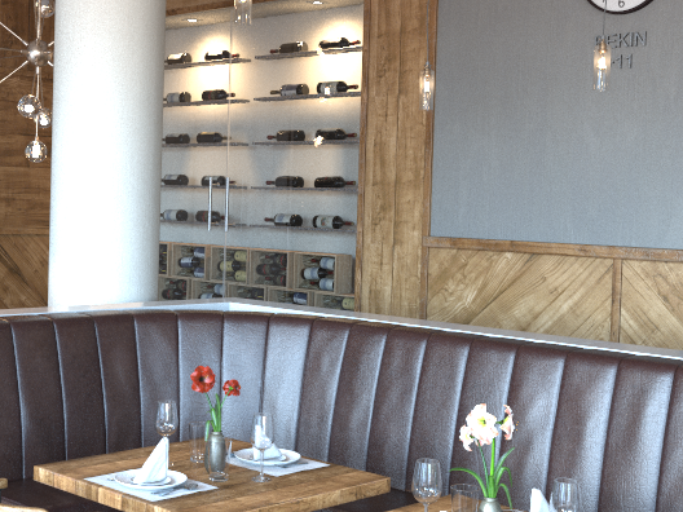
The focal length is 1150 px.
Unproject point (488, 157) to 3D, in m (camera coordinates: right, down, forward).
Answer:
(0.91, -0.62, 7.22)

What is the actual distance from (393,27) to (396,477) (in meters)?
3.78

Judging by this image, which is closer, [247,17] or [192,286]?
[247,17]

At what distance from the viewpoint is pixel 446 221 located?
293 inches

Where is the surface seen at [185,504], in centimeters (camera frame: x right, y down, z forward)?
(-47, 74, 341)

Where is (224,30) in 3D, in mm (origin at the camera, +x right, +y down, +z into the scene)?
(-907, -1751, 8813)

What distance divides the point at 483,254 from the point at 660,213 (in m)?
1.17

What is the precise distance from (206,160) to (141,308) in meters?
3.69

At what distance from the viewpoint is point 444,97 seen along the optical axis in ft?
24.4

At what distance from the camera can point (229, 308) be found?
19.2 ft

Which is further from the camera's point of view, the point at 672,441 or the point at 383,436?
the point at 383,436

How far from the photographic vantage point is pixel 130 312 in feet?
17.1

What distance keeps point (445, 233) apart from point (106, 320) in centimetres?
296

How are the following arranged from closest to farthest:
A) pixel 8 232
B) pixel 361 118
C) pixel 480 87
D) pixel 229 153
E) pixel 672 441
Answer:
pixel 672 441, pixel 480 87, pixel 361 118, pixel 229 153, pixel 8 232

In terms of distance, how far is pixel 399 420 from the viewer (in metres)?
4.82

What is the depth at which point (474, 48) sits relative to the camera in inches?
287

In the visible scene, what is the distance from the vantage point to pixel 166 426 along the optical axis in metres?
3.87

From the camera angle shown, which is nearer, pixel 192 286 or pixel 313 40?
pixel 313 40

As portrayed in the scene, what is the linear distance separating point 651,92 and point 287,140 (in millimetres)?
2816

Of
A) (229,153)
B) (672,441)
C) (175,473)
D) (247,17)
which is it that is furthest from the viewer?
(229,153)

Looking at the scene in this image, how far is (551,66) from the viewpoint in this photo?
22.7ft

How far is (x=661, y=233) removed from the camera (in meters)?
6.49

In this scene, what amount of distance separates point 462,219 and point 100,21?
2.72 metres
